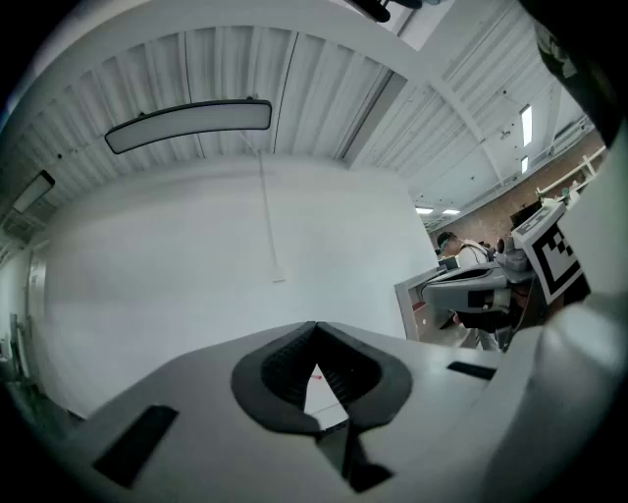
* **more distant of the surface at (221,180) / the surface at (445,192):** The surface at (445,192)
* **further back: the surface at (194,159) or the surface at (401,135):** The surface at (401,135)
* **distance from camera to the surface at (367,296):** 1.12 meters
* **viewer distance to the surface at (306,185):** 1.28 meters
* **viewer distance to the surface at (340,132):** 1.24 meters
